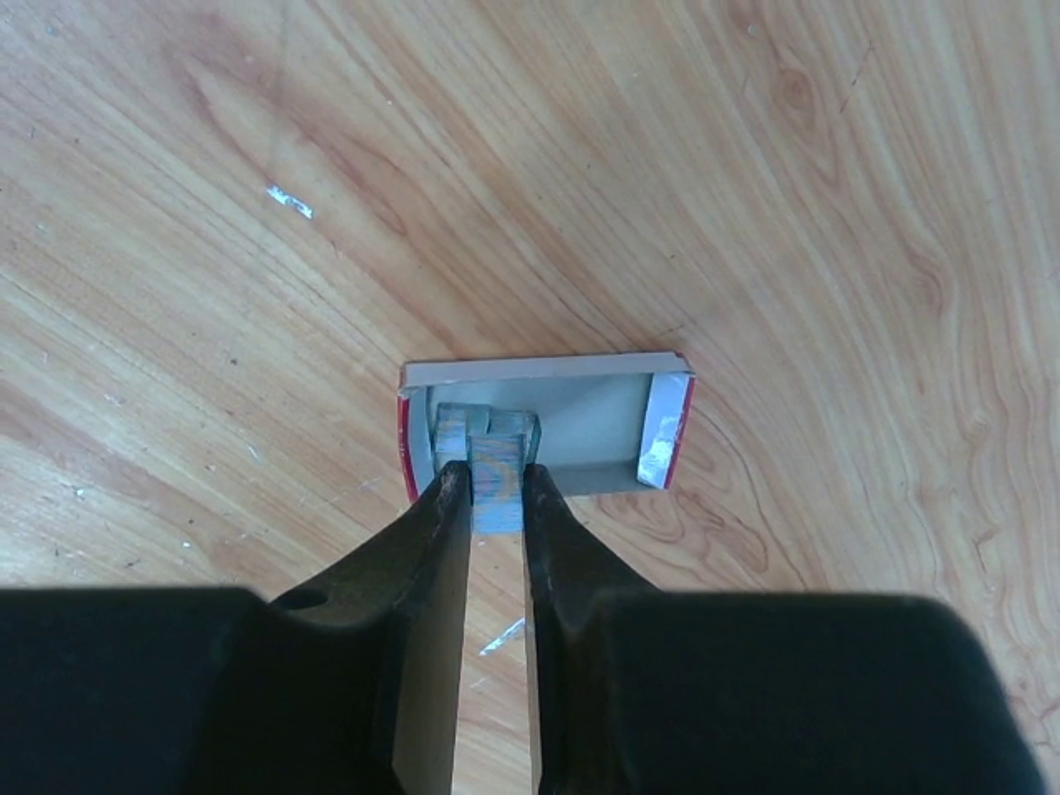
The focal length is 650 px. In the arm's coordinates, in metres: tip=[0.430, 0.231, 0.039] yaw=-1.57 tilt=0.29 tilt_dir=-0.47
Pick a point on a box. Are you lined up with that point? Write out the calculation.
Box: pixel (613, 413)
Where the gripper would land: (497, 477)
Gap right in the picture ~ 0.031 m
Gap up in the picture ~ 0.004 m
Picture right, in the arm's axes = (cos(yaw), sin(yaw)) = (cos(-1.57), sin(-1.57)) = (0.001, -1.000)
Picture up, in the arm's axes = (-sin(yaw), cos(yaw)) = (1.000, 0.001)
Move = gap right * picture right + gap up * picture up = 0.031 * (0.001, -1.000) + 0.004 * (1.000, 0.001) = (0.004, -0.031) m
Target = tip + move = (0.430, 0.231) + (0.004, -0.031) = (0.434, 0.200) m
Length of the move = sqrt(0.004**2 + (-0.031)**2) = 0.031 m
Lined up (within 0.02 m)? 0.031 >= 0.02, so no
